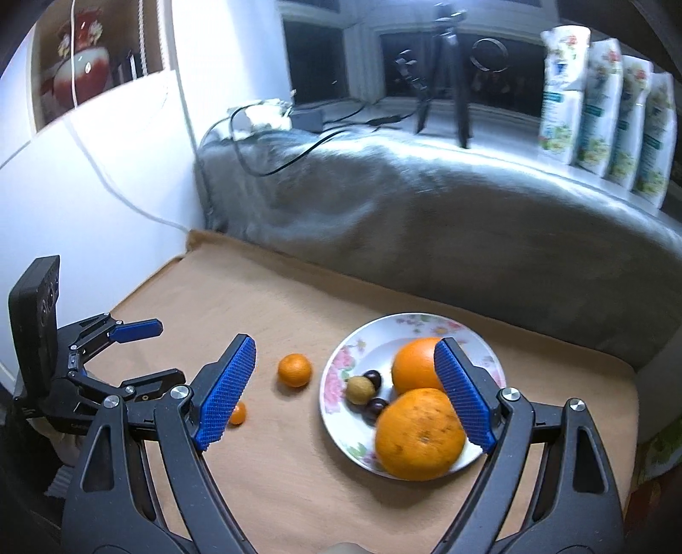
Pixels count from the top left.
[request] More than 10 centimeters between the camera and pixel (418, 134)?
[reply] yes
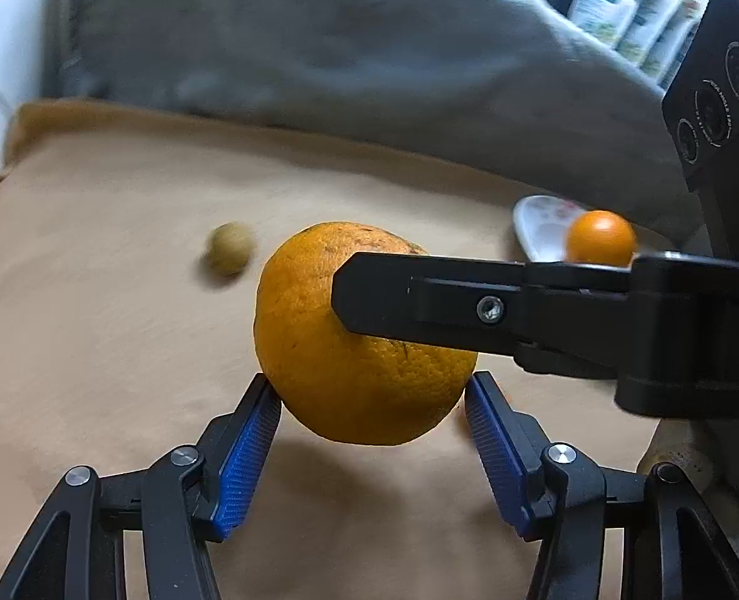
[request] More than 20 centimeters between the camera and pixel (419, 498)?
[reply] no
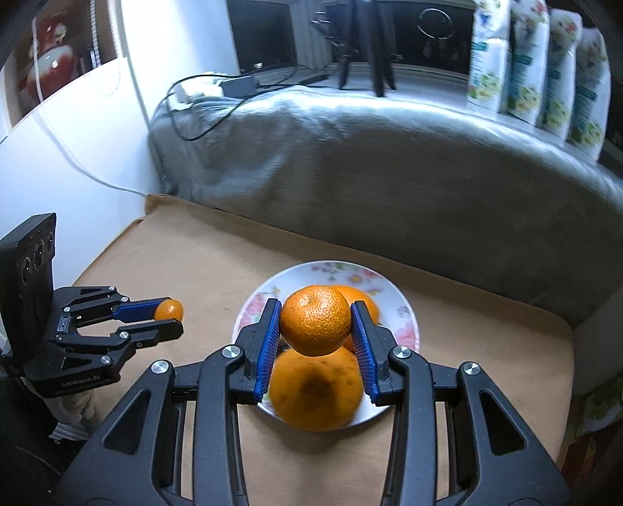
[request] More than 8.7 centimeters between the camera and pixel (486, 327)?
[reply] yes
